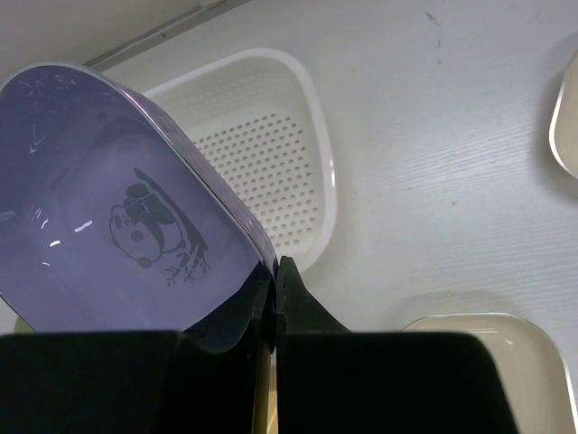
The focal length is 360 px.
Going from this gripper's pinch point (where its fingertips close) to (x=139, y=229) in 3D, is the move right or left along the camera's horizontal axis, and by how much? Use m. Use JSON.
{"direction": "left", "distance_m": 0.068}

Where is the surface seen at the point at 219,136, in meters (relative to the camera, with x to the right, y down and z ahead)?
(-0.094, -0.108, 0.468)

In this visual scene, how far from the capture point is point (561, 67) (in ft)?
1.107

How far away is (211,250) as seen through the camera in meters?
0.164

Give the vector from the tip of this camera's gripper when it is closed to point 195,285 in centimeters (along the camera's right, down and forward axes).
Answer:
(-4.1, 1.3, 2.3)

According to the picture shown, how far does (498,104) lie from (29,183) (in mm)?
394

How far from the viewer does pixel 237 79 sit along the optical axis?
397 mm

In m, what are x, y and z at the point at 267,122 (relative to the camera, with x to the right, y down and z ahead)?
(-0.028, -0.120, 0.443)

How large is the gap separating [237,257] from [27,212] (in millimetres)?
110

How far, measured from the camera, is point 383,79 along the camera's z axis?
0.399 m

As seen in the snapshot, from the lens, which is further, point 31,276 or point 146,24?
point 146,24

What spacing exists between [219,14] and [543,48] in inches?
15.57

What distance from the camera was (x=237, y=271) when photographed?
161 mm

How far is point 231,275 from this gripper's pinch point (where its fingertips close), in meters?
0.027

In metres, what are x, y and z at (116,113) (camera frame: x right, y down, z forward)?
(-0.075, -0.046, 0.153)

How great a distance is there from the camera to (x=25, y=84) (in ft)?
0.428

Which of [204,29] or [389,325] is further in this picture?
[204,29]

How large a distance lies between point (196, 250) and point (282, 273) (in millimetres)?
61

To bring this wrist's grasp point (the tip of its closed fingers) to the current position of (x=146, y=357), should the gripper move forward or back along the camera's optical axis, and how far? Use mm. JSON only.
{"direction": "back", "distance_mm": 117}

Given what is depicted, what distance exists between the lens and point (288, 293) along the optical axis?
0.332 feet

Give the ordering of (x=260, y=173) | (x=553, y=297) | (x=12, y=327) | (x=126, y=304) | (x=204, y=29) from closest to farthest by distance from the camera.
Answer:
(x=126, y=304) → (x=553, y=297) → (x=260, y=173) → (x=204, y=29) → (x=12, y=327)

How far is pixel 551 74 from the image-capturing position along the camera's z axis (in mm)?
340

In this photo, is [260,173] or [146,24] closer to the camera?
[260,173]

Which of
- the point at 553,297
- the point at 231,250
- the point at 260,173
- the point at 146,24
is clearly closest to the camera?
the point at 231,250

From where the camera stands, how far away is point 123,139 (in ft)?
0.524

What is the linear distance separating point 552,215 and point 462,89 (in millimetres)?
151

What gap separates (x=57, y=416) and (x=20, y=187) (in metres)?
0.179
